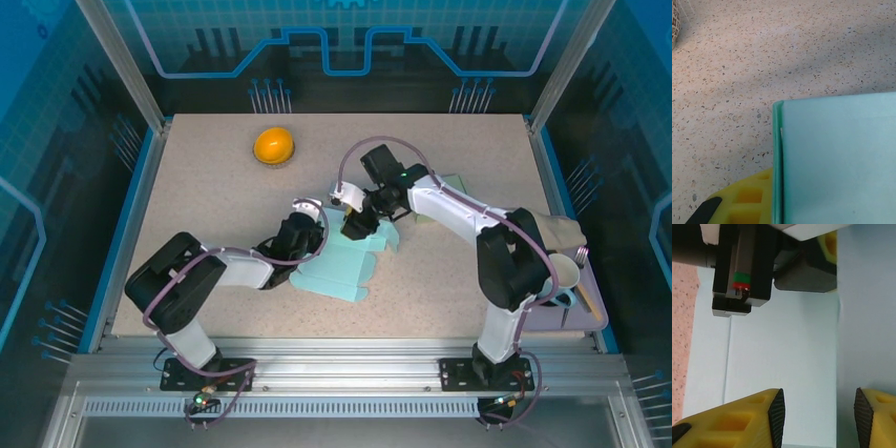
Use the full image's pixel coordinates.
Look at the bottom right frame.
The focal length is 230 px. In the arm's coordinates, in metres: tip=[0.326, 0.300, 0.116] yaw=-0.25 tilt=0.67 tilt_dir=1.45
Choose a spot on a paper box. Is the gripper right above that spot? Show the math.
Paper box: at (782, 366)
Spot straight below the gripper: (832, 380)
Error right in the picture ≈ -0.045 m
Error up in the picture ≈ 0.012 m
Picture right, in the arm's axes = (cos(yaw), sin(yaw)) = (cos(-0.25), sin(-0.25)) = (0.969, -0.247)
Picture up, in the arm's axes = (-sin(yaw), cos(yaw)) = (0.247, 0.969)
Move = error right · picture right + error up · picture up = -0.045 · (0.969, -0.247) + 0.012 · (0.247, 0.969) = (-0.041, 0.023) m
Target = tip + move = (0.326, 0.300) + (-0.041, 0.023) = (0.285, 0.323) m
Distance to move = √((-0.041)² + 0.023²) = 0.047 m
Lined up (within 0.02 m)? 0.047 ≥ 0.02, so no
